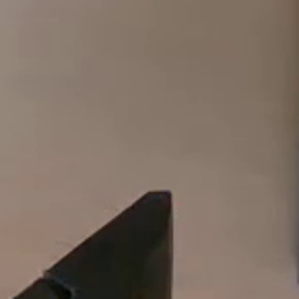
**the depth at the point at column 71, row 7?
(A) 2.7 centimetres
(B) 5.7 centimetres
(C) 26.3 centimetres
(D) 12.3 centimetres**
(D) 12.3 centimetres

**Estimate the real-world distance between the point at column 34, row 23 and the point at column 244, row 219.
(A) 5.5 centimetres
(B) 11.7 centimetres**
(A) 5.5 centimetres

**What distance separates the point at column 25, row 95 from the camera?
(A) 25.1 centimetres
(B) 48.4 centimetres
(C) 13.0 centimetres
(D) 93.3 centimetres**
(C) 13.0 centimetres

**I want to know how far the point at column 244, row 219 is from the camera.
(A) 6.5 centimetres
(B) 26.6 centimetres
(C) 54.1 centimetres
(D) 13.1 centimetres**
(D) 13.1 centimetres

